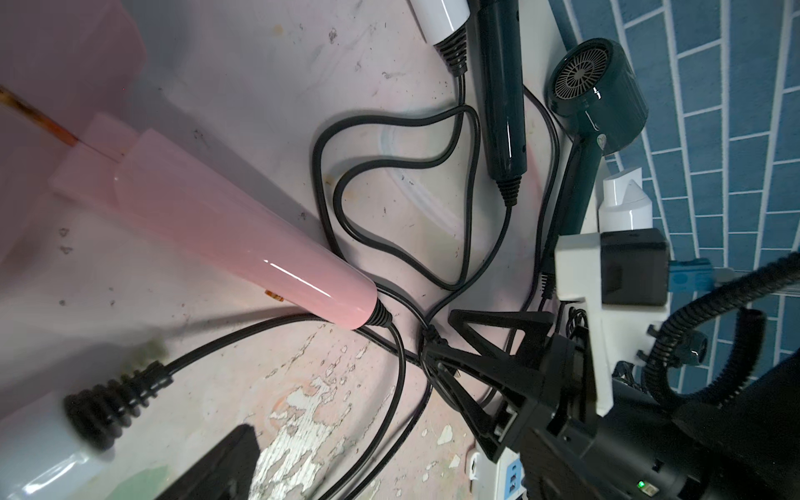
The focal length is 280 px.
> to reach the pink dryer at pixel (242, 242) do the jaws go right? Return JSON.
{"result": false}
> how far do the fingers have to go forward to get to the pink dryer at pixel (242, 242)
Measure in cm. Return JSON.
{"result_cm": 4.9}
